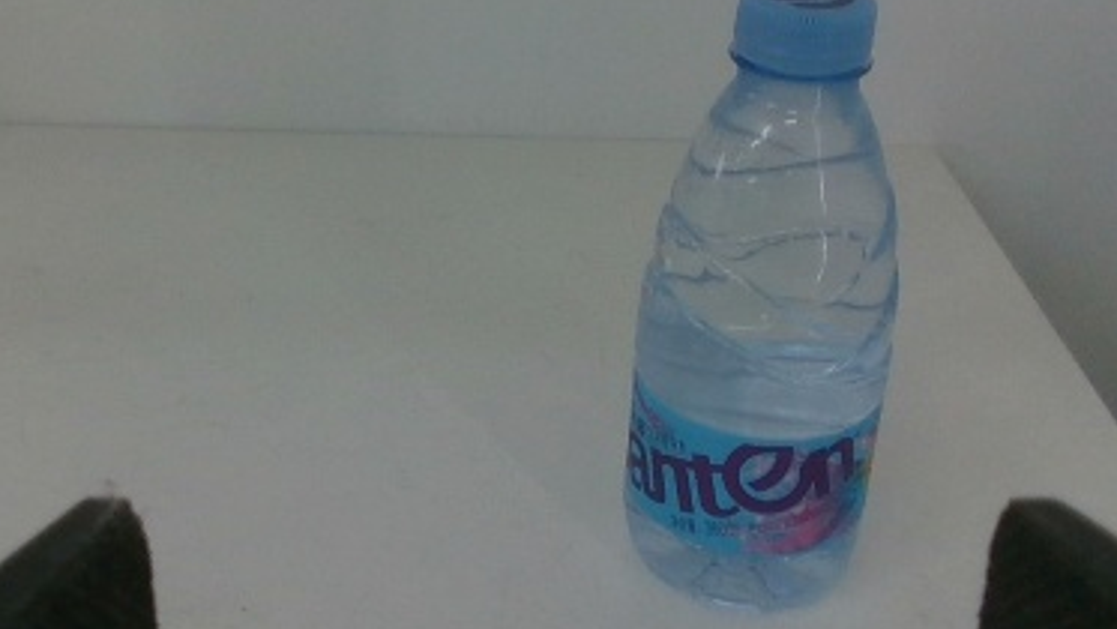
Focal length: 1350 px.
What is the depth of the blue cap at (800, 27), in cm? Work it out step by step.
Real size: about 3.0 cm
Opposite edges: (738, 20), (871, 37)
Size in the image = sqrt((871 - 738)^2 + (37 - 20)^2) = 134 px
Depth = focal length * real size / size in the image = 1350 * 3.0 / 134 = 30.2 cm
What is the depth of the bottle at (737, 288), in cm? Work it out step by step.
Real size: about 6.2 cm
Opposite edges: (645, 279), (893, 305)
Size in the image = sqrt((893 - 645)^2 + (305 - 279)^2) = 249 px
Depth = focal length * real size / size in the image = 1350 * 6.2 / 249 = 33.6 cm
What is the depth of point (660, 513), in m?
0.358
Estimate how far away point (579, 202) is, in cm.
60.3
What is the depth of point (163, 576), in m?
0.377
